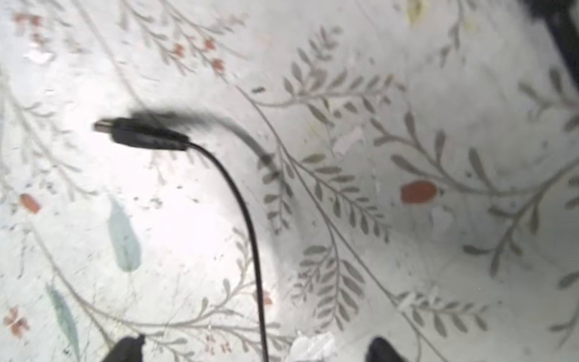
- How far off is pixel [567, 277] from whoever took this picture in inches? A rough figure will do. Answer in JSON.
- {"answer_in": 6}
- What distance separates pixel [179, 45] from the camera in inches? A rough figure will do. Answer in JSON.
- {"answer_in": 5}
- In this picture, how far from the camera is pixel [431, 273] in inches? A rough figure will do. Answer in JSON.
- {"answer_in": 6}
